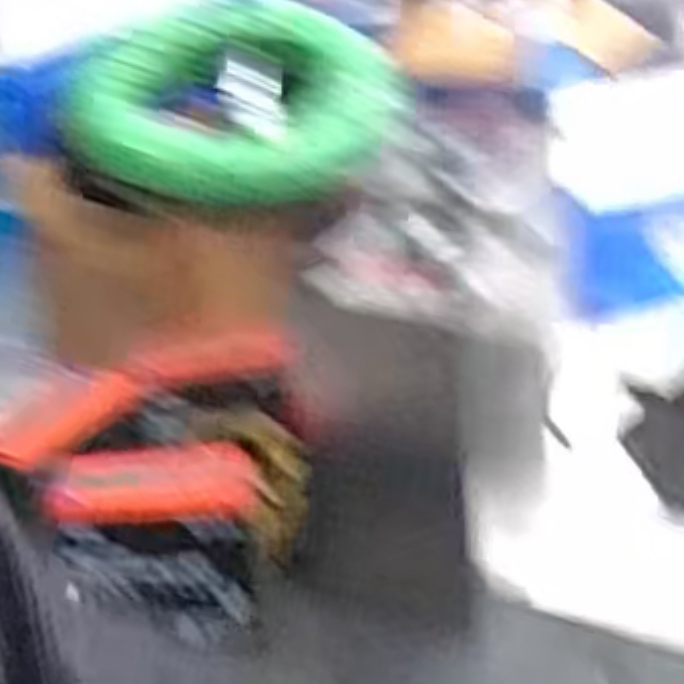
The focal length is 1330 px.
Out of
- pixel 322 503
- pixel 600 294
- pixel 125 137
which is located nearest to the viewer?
pixel 322 503

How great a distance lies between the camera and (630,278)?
165.4 centimetres

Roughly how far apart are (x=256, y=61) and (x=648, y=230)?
514 millimetres

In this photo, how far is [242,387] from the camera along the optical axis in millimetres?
1400

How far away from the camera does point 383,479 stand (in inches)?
53.75

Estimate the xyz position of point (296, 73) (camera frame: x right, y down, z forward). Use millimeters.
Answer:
(-52, -311, 1526)

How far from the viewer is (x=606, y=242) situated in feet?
5.348

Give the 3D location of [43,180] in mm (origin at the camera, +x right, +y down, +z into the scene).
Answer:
(-362, -196, 1596)

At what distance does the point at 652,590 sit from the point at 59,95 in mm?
869

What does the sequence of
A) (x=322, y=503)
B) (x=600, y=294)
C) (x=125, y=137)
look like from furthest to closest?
(x=600, y=294) → (x=125, y=137) → (x=322, y=503)

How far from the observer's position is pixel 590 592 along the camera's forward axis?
139.0 centimetres

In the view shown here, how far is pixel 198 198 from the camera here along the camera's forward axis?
4.852 feet

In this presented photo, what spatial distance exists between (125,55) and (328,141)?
27.9 cm

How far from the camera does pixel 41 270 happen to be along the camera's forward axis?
1.647 m

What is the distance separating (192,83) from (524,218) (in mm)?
477

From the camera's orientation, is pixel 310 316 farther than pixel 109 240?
No

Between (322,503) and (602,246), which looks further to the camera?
(602,246)

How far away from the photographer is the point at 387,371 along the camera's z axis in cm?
135.3

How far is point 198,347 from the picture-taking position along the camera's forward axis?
54.60 inches

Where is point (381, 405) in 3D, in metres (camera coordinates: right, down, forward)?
(0.040, 0.065, 1.387)

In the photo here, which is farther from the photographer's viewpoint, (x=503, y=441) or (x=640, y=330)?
(x=640, y=330)

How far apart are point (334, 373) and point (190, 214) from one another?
0.866ft

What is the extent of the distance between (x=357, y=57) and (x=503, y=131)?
0.657 ft
